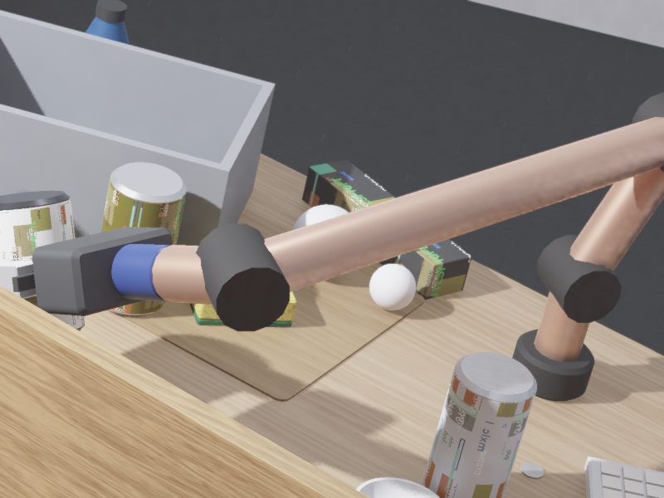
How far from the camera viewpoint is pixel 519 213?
1.558 metres

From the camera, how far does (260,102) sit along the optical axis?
6.155 feet

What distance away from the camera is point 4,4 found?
422.8 centimetres

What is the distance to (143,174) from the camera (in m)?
1.703

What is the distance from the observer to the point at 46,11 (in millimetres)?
4243

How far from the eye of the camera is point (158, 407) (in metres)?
1.200

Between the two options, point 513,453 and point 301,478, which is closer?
point 301,478

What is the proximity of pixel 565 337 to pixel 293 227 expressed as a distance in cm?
28.2

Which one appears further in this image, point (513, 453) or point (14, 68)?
point (14, 68)

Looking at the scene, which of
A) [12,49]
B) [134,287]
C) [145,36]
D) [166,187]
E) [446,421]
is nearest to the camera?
[134,287]

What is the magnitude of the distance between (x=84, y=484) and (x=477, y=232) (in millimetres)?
2563

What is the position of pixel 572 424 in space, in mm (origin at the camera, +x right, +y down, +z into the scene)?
(210, 153, 1734)

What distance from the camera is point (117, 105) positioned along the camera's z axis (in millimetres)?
1948

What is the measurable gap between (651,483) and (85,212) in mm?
555

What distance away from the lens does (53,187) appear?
1783 mm

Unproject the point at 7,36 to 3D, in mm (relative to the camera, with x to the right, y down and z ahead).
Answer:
(-316, -207, 1934)

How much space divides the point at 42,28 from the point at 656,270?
2091 mm
